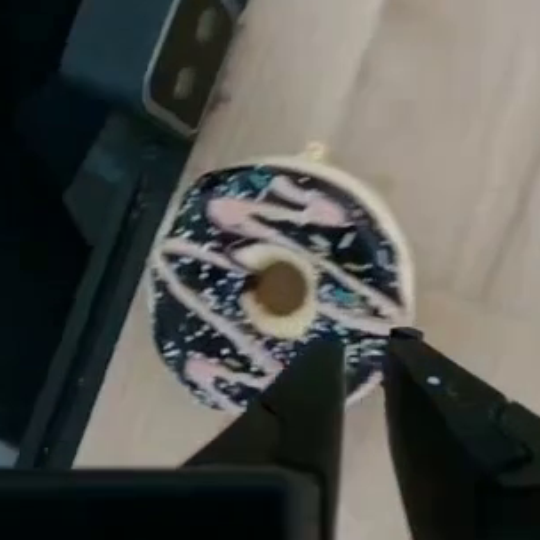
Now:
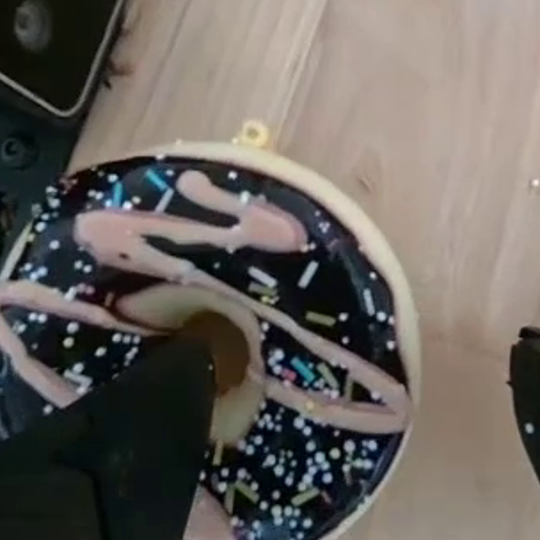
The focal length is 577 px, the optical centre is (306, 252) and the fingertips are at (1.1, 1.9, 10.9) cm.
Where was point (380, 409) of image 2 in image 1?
[386, 321]
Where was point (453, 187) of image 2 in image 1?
[442, 188]
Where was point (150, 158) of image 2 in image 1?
[253, 166]
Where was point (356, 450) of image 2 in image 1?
[372, 344]
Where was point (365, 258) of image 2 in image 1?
[380, 232]
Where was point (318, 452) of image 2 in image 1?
[349, 344]
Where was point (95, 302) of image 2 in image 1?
[219, 253]
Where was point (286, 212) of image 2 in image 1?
[336, 202]
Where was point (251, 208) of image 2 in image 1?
[314, 199]
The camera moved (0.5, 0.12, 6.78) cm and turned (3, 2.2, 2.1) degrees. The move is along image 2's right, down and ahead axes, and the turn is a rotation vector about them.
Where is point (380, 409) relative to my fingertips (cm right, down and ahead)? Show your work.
Same point in image 1: (386, 321)
Lens distortion: small
Corrected for the turn = (386, 321) rotated by (-3, -2.2, -2.1) degrees = (367, 349)
Disparity in y = 349 - 409 = -60 px
Pixels from centre = 349 - 252 = 97 px
Depth = (focal length * move down - pixels from centre * move ahead) / disparity = (577 * 0.12 - 97 * 6.78) / (-60) = (69.24 - 657.66) / (-60) = -588.42 / (-60) = 9.8 cm
Right of the camera = (x - centre x) * depth / focal length = (380 - 306) * 9.8 / 577 = 1.3 cm
Down from the camera = (y - centre y) * depth / focal length = (409 - 252) * 9.8 / 577 = 2.7 cm
Offset = (right, down, depth) - fingertips = (1.3, 2.7, 9.8) - (1.1, 1.9, 10.9) = (0.2, 0.8, -1.1) cm
Between the fingers? yes
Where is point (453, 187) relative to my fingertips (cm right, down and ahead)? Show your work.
Same point in image 1: (442, 188)
Lens distortion: small
Corrected for the turn = (442, 188) rotated by (-3, -2.2, -2.1) degrees = (416, 214)
Disparity in x = 416 - 453 = -37 px
Pixels from centre = 416 - 306 = 110 px
Depth = (focal length * move right - pixels from centre * move ahead) / disparity = (577 * 0.5 - 110 * 6.78) / (-37) = (288.5 - 745.8) / (-37) = -457.3 / (-37) = 12.4 cm
Right of the camera = (x - centre x) * depth / focal length = (453 - 306) * 12.4 / 577 = 3.2 cm
Down from the camera = (y - centre y) * depth / focal length = (187 - 252) * 12.4 / 577 = -1.4 cm
Offset = (right, down, depth) - fingertips = (3.2, -1.4, 12.4) - (1.1, 1.9, 10.9) = (2.1, -3.3, 1.5) cm
Between the fingers? no
